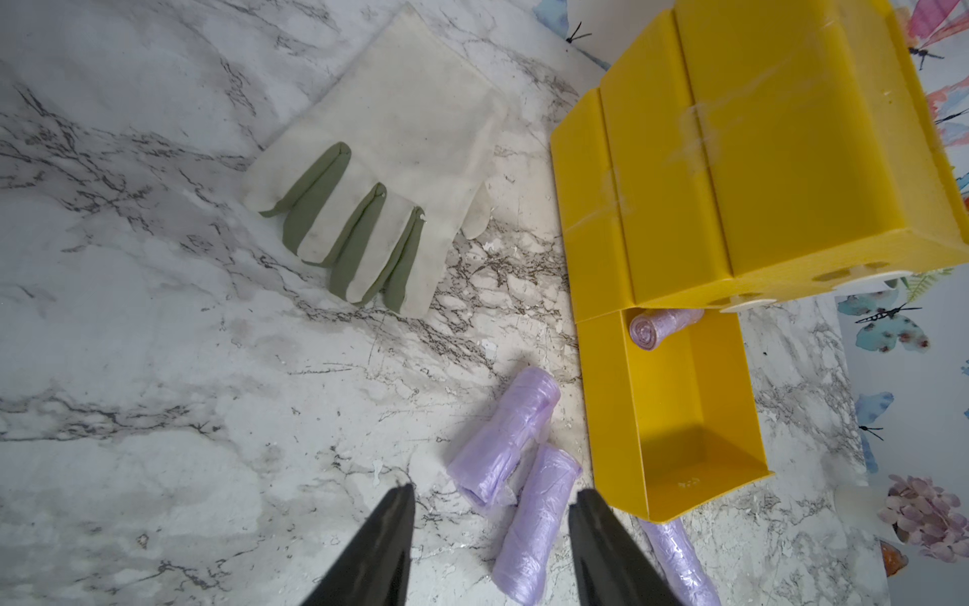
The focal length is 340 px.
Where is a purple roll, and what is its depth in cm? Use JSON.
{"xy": [530, 539], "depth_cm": 24.8}
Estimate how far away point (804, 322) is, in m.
0.57
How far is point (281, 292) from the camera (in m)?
0.23
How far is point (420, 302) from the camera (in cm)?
27.0
